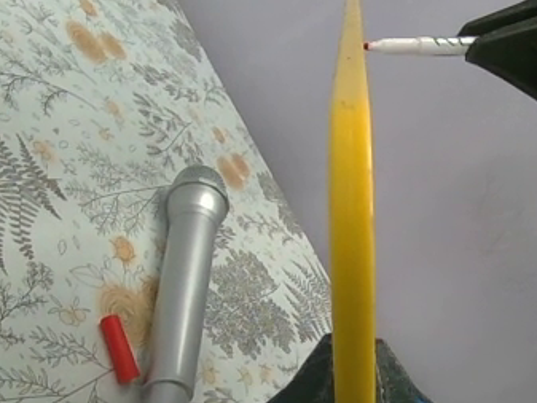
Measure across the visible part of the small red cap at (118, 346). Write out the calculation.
Actual size: about 4.2 cm
Endpoints: (109, 316), (129, 382)
Size in the image = sqrt((129 - 109)^2 + (382 - 316)^2) = 69 px
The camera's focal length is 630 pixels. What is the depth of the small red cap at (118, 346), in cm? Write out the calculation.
Distance from the camera = focal length * actual size / size in the image = 630 * 4.2 / 69 = 38.3 cm
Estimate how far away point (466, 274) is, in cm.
74.6
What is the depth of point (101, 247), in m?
0.409
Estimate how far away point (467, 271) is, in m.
0.746
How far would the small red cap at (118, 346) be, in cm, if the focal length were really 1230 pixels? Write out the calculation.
Distance from the camera = focal length * actual size / size in the image = 1230 * 4.2 / 69 = 74.9 cm
